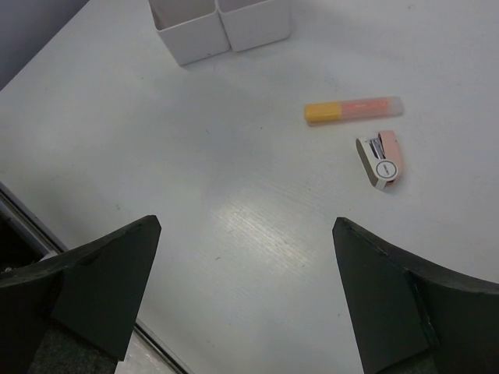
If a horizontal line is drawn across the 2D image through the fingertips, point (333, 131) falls above it.
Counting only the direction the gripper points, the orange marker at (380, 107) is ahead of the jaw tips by 23.2 centimetres.
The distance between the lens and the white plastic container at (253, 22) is 42.7 centimetres.
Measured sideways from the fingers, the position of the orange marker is 15.5 centimetres to the right.
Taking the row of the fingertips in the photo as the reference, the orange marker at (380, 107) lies above it.
